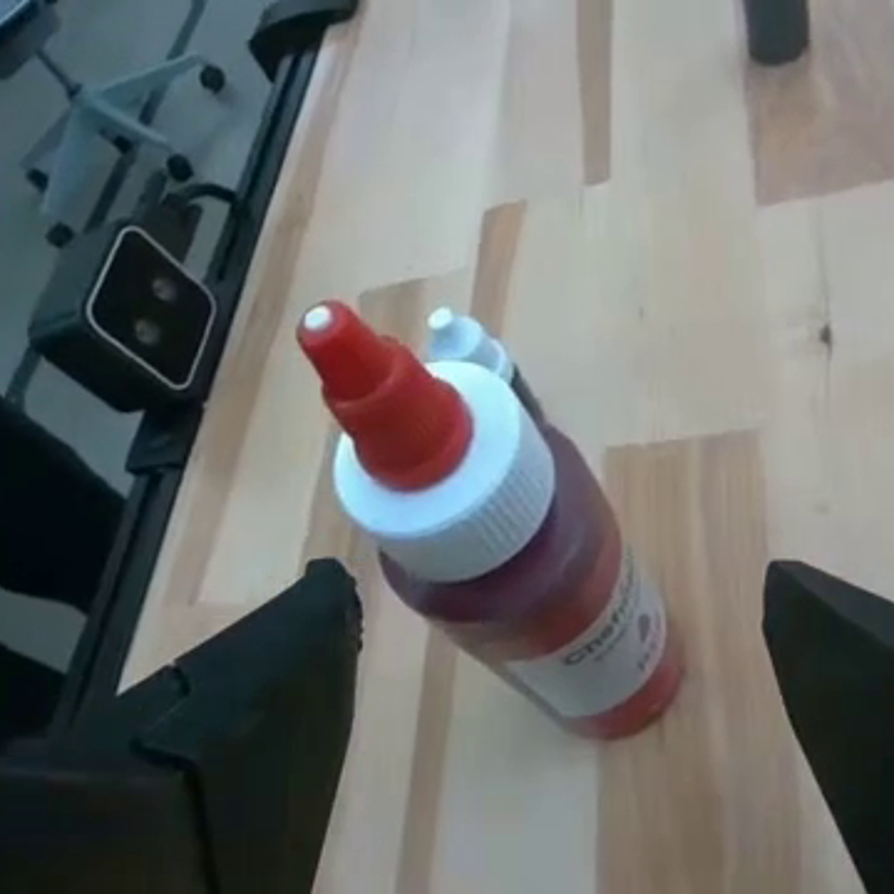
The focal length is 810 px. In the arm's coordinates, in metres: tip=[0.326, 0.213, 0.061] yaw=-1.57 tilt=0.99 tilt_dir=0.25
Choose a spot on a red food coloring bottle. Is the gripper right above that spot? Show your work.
Red food coloring bottle: at (510, 559)
Spot straight below the gripper: (586, 621)
Gap right in the picture ≈ -0.006 m
Gap up in the picture ≈ 0.004 m
Picture right, in the arm's axes = (cos(yaw), sin(yaw)) = (cos(-1.57), sin(-1.57)) = (0.001, -1.000)
Picture up, in the arm's axes = (-sin(yaw), cos(yaw)) = (1.000, 0.001)
Move = gap right * picture right + gap up * picture up = -0.006 * (0.001, -1.000) + 0.004 * (1.000, 0.001) = (0.004, 0.006) m
Goal = tip + move = (0.326, 0.213) + (0.004, 0.006) = (0.330, 0.219) m
Length of the move = sqrt(0.004^2 + 0.006^2) = 0.007 m
Lined up (within 0.02 m)? 0.007 < 0.02, so yes
